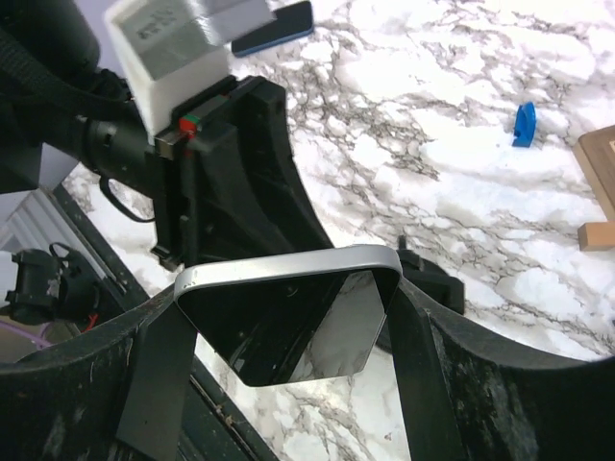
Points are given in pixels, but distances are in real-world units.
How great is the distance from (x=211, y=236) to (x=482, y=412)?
17.0 centimetres

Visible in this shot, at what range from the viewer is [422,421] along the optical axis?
99 mm

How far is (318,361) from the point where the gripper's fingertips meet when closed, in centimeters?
4.5

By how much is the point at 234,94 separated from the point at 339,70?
432 mm

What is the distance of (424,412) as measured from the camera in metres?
0.098

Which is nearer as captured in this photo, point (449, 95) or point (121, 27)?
point (121, 27)

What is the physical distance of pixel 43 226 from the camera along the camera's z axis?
67.4 centimetres

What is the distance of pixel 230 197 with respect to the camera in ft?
0.575

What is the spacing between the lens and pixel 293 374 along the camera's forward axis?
0.571 feet

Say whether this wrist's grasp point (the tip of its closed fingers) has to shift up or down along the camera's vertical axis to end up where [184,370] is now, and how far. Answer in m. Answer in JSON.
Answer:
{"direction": "down", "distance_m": 0.025}

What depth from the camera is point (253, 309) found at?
0.401 ft

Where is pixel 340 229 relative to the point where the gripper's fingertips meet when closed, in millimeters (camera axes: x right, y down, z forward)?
(46, -24, 341)

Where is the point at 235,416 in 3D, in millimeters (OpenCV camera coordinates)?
(-91, 225, 460)

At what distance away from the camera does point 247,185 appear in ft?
0.605

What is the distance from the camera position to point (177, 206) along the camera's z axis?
0.195 m

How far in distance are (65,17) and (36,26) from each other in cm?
1.4

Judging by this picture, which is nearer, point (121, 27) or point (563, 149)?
point (121, 27)

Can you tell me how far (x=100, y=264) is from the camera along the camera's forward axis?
0.604 metres

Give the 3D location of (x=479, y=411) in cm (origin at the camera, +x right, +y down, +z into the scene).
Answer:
(3.0, 3.1, 6.5)

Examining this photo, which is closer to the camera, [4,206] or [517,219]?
[517,219]

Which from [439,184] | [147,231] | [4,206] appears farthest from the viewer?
[4,206]

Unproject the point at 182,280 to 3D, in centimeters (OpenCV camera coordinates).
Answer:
(-3.7, 1.4, 11.0)

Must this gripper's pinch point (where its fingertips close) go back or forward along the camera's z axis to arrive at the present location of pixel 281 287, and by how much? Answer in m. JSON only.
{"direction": "back", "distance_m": 0.037}

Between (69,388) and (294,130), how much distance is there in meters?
0.528

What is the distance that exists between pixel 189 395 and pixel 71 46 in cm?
43.8

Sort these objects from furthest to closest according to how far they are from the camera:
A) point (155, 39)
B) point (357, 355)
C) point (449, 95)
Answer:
1. point (449, 95)
2. point (357, 355)
3. point (155, 39)

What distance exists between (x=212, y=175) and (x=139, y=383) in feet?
0.318
